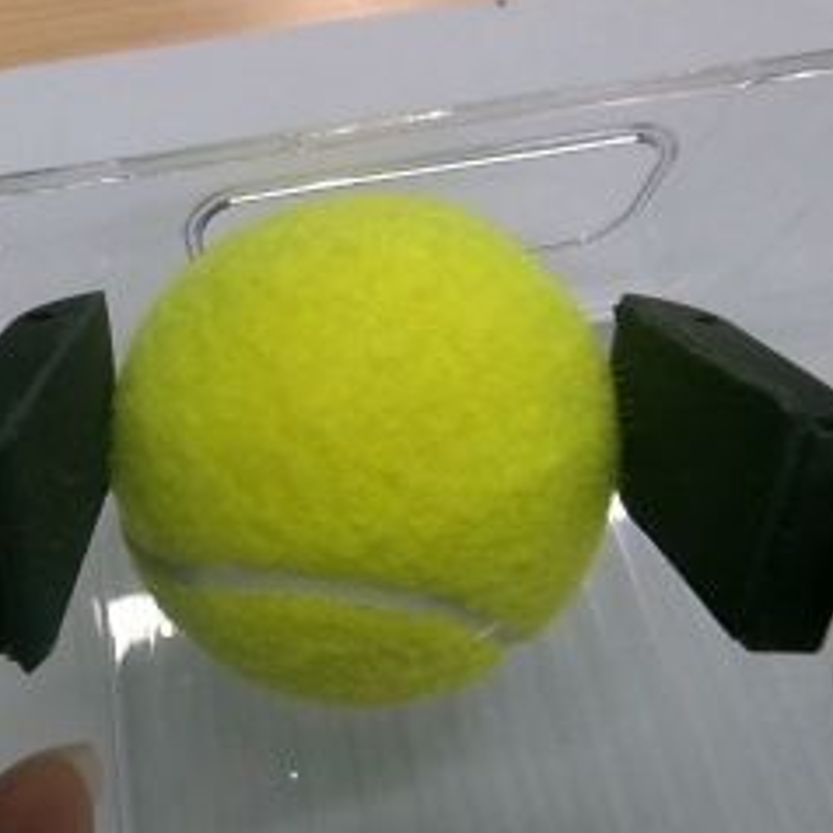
How wide is the fuzzy yellow tennis ball near [365, 446], so I know how far to open the claw? No need to be exact. Reply in plain English. It measures about 5 cm.
